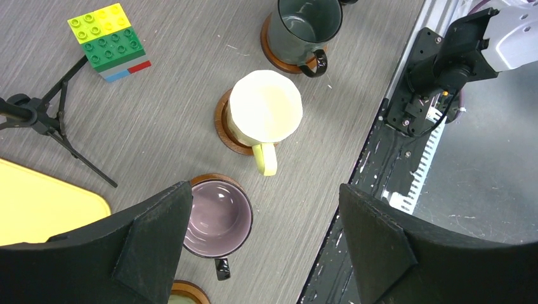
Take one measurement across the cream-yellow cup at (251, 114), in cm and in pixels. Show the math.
Real span ≈ 7.6 cm
Endpoints: (229, 103), (291, 134)
Span in the image = √((291 - 229)² + (134 - 103)²) = 69 px
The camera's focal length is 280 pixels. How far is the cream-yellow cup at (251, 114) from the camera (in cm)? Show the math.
Distance from the camera = focal length × real span / span in the image = 280 × 7.6 / 69 = 30.8 cm
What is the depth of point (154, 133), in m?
0.392
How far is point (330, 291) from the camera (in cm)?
43.3
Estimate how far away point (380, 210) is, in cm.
9.9
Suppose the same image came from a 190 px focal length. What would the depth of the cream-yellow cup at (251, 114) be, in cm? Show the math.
Distance from the camera = focal length × real span / span in the image = 190 × 7.6 / 69 = 20.9 cm
